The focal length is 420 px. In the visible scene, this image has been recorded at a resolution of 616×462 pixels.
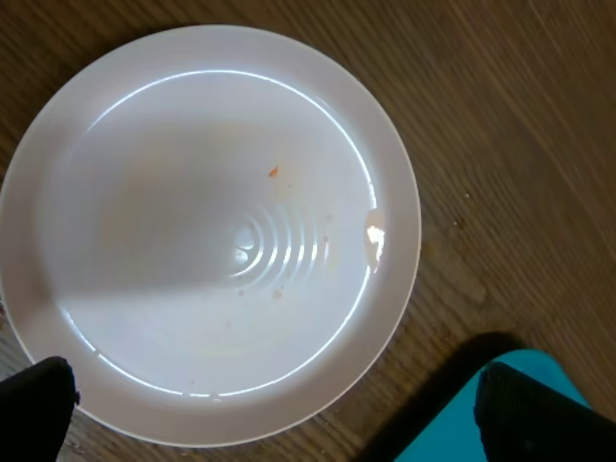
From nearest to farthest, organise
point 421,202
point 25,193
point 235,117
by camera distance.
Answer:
point 25,193 < point 235,117 < point 421,202

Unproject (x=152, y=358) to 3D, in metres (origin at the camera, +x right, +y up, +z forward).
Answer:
(-0.076, -0.063, 0.198)

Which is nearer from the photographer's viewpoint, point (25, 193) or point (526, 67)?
point (25, 193)

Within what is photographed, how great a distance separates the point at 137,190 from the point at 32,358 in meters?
0.085

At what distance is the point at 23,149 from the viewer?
153mm

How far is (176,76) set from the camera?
0.587ft

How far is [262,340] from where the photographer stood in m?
0.217

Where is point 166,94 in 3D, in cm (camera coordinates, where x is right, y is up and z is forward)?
(-6.3, 6.0, 17.9)

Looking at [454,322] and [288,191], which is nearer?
[288,191]

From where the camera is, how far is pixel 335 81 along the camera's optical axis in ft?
0.645

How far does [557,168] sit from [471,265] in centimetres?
8.5

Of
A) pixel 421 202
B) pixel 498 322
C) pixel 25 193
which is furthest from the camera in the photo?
pixel 498 322

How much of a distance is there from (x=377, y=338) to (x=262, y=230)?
8.4 cm

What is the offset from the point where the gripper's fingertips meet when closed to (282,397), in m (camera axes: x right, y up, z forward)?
(-0.005, -0.053, 0.122)

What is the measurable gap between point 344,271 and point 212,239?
73mm

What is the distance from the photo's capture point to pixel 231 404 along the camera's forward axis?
212mm

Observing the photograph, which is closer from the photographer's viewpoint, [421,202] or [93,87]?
[93,87]

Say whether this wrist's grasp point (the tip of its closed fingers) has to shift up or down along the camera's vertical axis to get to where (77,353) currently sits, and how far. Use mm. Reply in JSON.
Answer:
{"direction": "down", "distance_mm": 22}

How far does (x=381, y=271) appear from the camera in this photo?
0.750 ft

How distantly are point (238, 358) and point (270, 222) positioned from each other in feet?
0.238

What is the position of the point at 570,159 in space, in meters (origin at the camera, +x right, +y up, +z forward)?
(0.168, 0.046, 0.280)

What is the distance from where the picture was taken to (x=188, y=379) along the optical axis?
0.675ft

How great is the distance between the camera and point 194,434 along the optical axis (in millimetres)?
197

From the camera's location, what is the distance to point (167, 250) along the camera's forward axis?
0.631ft

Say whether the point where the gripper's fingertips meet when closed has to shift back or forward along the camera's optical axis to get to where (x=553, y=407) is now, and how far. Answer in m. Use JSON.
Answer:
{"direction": "back", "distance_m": 0.020}

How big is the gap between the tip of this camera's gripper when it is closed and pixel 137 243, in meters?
0.119

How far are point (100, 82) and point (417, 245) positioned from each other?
0.168m
